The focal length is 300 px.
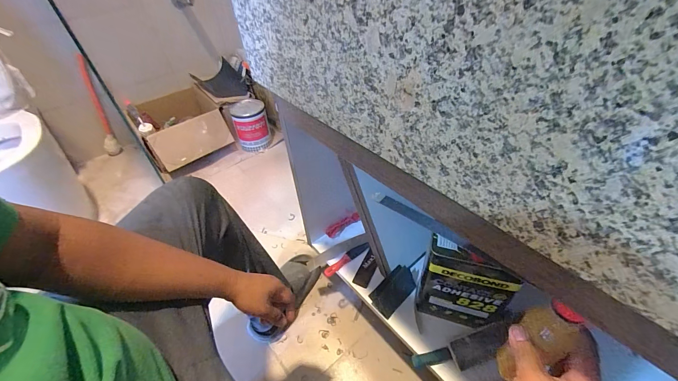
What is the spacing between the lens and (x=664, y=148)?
15.6 cm

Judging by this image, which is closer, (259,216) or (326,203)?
(326,203)

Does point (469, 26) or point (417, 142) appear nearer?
point (469, 26)

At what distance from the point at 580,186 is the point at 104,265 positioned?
510 millimetres

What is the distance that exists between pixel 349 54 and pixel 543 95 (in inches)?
7.30

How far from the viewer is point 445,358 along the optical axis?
0.623 meters

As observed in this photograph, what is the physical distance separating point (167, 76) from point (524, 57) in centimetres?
180.9

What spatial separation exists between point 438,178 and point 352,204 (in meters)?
0.588

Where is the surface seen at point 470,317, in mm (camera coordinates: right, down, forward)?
(284, 275, 647)

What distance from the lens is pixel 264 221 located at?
1.184 metres

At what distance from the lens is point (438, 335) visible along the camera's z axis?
0.684 m

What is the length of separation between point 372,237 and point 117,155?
1.474 m

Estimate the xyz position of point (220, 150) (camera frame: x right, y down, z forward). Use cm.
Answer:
(-61.6, -20.8, 156.1)

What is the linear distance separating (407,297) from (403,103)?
56.7cm

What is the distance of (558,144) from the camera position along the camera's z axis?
0.195 m

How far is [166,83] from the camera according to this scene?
1.596 meters

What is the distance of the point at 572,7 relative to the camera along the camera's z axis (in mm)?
157

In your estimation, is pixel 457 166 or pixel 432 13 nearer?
pixel 432 13

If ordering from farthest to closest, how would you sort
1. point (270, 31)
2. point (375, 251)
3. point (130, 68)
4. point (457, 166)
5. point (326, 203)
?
point (130, 68) > point (326, 203) > point (375, 251) > point (270, 31) > point (457, 166)

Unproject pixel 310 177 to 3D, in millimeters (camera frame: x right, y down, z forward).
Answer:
(-72, -33, 768)

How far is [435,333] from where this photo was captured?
0.687 meters

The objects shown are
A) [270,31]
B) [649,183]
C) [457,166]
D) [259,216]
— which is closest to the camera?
[649,183]

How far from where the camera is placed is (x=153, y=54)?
1538 millimetres
